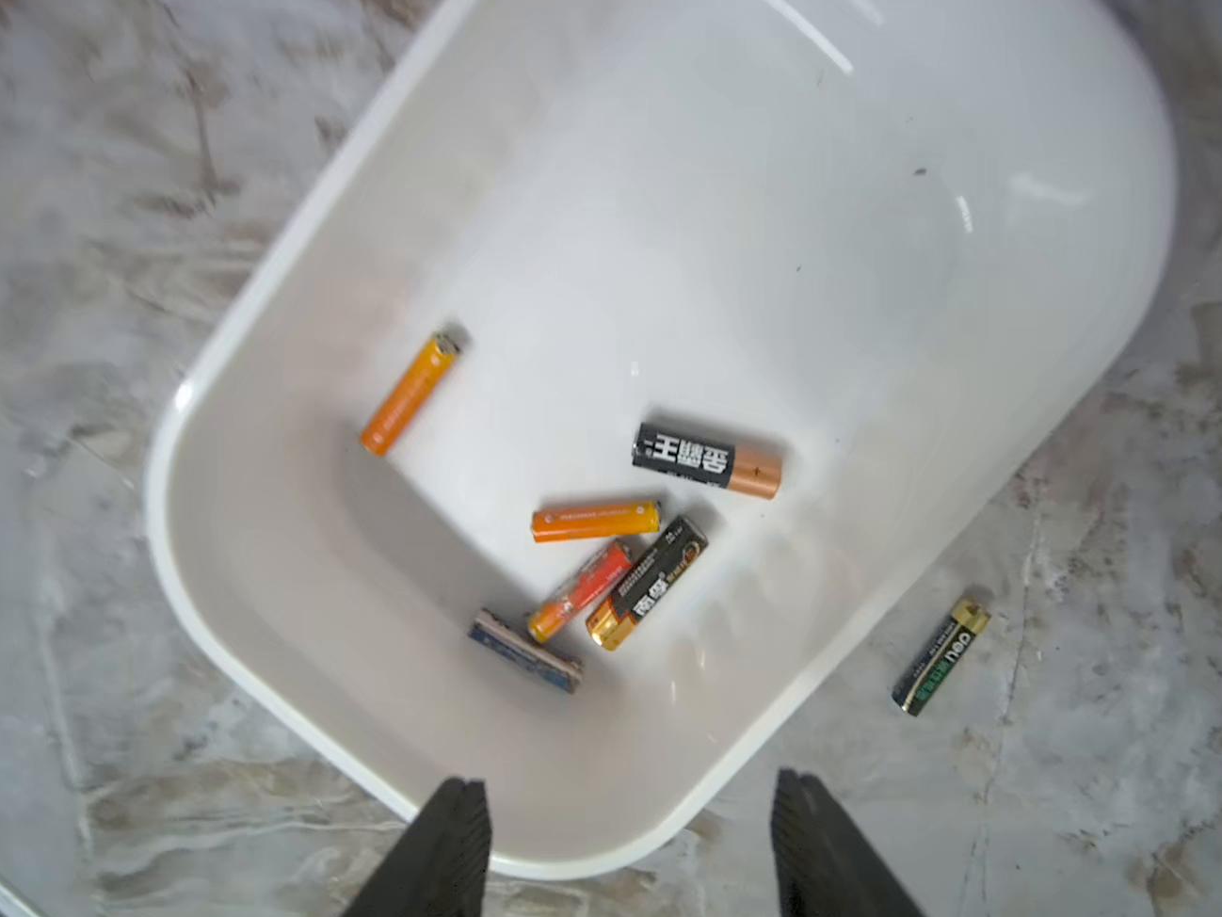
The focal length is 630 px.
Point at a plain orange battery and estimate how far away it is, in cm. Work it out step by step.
Pixel: (561, 524)
Edge pixels: (532, 527), (659, 516)
Apparent span = √((659 - 532)² + (527 - 516)²) = 127 px
True span ≈ 4.3 cm
Depth = focal length · true span / apparent span = 630 · 4.3 / 127 = 21.3 cm
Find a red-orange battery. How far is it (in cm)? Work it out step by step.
Pixel: (604, 567)
Edge pixels: (531, 634), (626, 551)
Apparent span = √((626 - 531)² + (634 - 551)²) = 126 px
True span ≈ 4.3 cm
Depth = focal length · true span / apparent span = 630 · 4.3 / 126 = 21.5 cm
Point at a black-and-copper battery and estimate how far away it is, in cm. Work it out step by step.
Pixel: (680, 543)
Edge pixels: (596, 639), (695, 527)
Apparent span = √((695 - 596)² + (639 - 527)²) = 149 px
True span ≈ 5.0 cm
Depth = focal length · true span / apparent span = 630 · 5.0 / 149 = 21.1 cm
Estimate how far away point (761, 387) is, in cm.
21.3
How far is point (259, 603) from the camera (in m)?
0.179
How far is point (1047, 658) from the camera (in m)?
0.230
